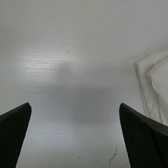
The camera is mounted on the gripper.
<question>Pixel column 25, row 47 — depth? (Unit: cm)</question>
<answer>29.7</answer>
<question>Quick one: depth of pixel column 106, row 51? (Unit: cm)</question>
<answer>32.0</answer>
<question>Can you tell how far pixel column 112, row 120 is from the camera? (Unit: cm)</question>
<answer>33.5</answer>
